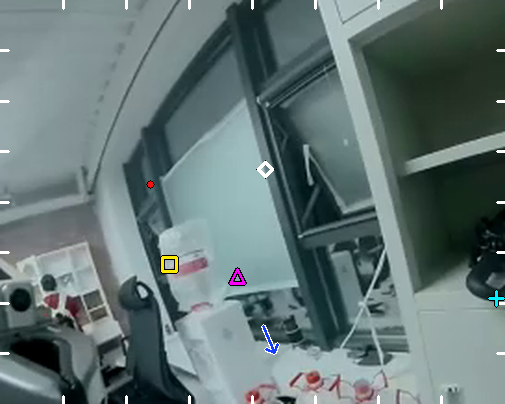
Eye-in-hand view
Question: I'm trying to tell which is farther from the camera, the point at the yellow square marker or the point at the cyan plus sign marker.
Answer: point at the yellow square marker

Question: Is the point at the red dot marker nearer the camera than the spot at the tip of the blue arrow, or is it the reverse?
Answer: spot at the tip of the blue arrow

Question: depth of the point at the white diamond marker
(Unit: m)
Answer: 1.59

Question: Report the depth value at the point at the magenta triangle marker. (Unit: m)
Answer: 2.11

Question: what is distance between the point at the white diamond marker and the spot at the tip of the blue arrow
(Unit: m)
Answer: 1.13

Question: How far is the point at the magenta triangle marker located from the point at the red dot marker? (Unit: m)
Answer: 1.48

